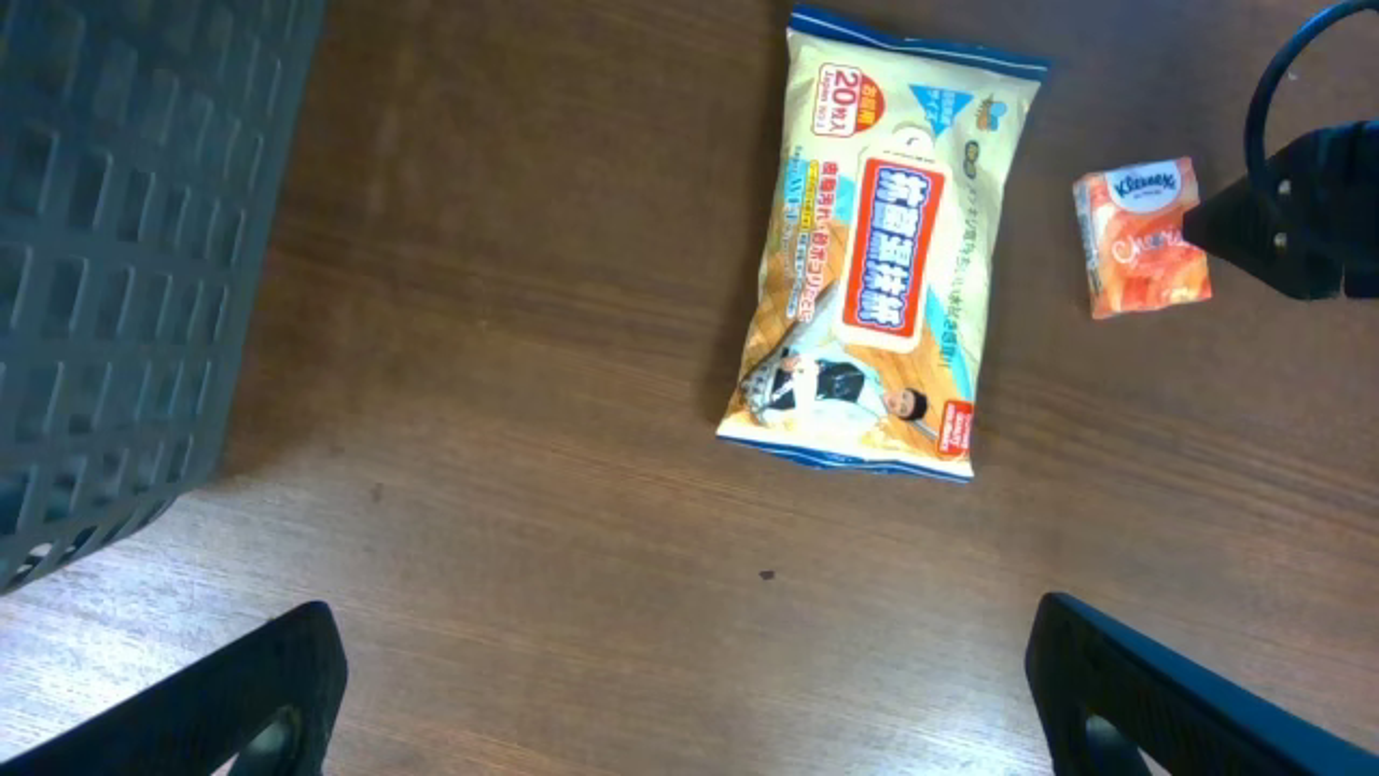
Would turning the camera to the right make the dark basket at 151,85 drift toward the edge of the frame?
yes
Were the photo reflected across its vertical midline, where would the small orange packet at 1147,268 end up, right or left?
left
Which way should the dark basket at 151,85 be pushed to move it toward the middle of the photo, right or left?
right
